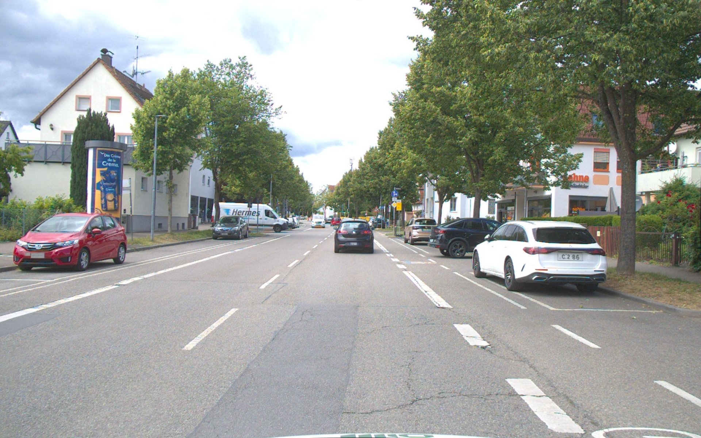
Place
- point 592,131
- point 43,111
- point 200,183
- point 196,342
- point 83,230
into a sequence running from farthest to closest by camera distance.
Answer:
1. point 200,183
2. point 43,111
3. point 592,131
4. point 83,230
5. point 196,342

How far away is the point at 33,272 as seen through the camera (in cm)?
1554

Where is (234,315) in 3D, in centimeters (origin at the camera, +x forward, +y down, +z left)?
(909, 147, 188)

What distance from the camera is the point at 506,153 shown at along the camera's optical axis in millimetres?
29435

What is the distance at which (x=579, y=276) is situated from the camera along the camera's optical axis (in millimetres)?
11803

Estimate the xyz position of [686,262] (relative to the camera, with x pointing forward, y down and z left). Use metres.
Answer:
(18.23, 1.39, -10.21)

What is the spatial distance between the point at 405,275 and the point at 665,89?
8.34m

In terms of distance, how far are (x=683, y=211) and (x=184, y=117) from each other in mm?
24469

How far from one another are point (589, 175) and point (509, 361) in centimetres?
3922

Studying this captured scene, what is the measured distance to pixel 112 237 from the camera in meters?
17.7

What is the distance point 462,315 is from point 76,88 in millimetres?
38767

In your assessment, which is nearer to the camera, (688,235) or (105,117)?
(688,235)

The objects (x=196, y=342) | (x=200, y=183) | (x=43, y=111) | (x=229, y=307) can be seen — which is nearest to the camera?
(x=196, y=342)

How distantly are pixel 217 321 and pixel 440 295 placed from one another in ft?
15.4

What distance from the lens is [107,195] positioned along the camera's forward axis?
24.6 m

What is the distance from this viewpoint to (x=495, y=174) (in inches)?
1149

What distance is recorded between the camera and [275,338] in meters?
7.44

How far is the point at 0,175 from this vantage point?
32960 millimetres

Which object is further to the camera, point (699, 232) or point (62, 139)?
point (62, 139)

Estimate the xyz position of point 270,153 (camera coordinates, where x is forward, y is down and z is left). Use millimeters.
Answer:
(45726, -4593, 6656)

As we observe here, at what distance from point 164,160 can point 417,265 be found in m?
18.4

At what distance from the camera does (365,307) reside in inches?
397

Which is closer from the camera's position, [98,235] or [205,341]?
[205,341]
